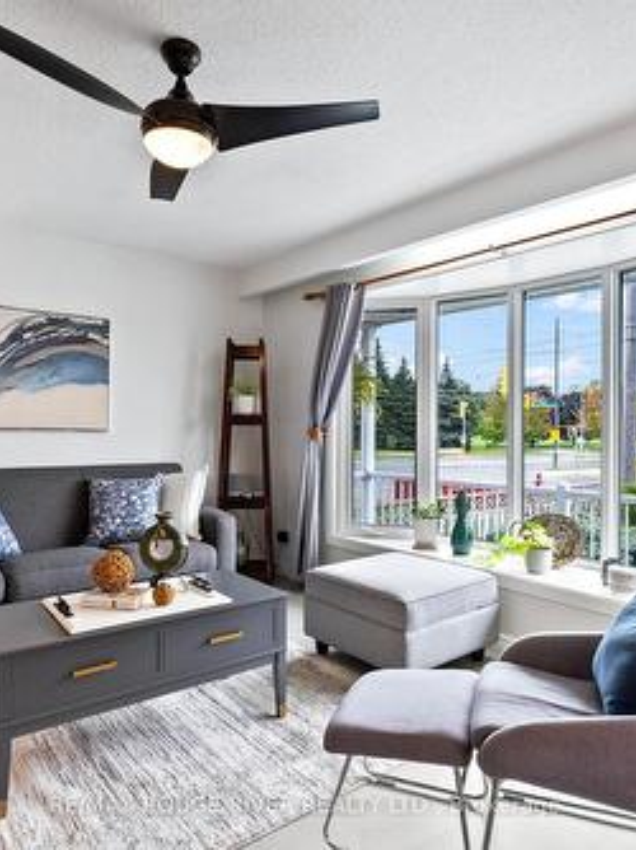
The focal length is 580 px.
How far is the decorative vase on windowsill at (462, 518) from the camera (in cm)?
341.1
